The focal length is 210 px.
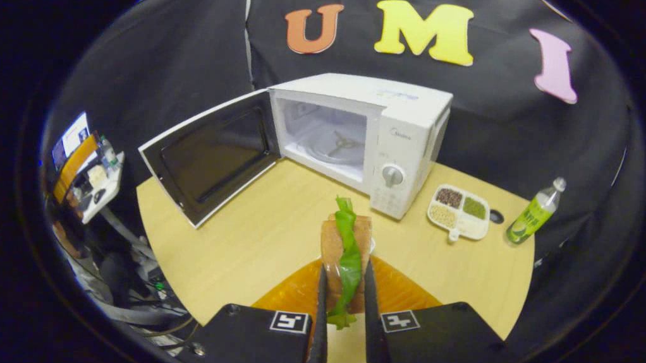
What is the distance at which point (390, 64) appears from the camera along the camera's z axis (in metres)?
0.562

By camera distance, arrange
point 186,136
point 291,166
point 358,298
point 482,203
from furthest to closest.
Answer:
point 291,166 → point 482,203 → point 186,136 → point 358,298

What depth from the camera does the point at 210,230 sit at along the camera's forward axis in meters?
0.423

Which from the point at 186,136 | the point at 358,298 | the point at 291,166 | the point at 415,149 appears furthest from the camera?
the point at 291,166

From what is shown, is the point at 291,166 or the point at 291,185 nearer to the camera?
the point at 291,185

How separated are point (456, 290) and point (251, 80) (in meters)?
1.333

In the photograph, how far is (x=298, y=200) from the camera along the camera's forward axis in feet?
1.613

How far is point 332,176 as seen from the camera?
1.727ft

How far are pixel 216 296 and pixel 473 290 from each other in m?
0.495

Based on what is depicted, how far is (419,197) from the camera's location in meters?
0.467

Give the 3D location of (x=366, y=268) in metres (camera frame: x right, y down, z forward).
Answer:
(0.027, 0.064, 0.117)

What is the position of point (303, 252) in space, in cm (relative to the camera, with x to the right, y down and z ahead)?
(-4.1, 15.7, 37.3)

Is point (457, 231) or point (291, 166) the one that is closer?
point (457, 231)

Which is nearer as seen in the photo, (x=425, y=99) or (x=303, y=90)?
(x=425, y=99)

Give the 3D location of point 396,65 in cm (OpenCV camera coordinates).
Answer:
(24.5, -45.7, 55.4)

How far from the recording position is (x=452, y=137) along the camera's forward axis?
0.579 m

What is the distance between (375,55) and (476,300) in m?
0.844

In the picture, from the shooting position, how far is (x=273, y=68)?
0.857 m

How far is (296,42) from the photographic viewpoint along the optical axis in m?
0.689

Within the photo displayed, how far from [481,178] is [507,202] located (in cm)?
17.6

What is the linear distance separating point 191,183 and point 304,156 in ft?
1.042

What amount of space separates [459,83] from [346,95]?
0.420m

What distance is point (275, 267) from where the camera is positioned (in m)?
0.346
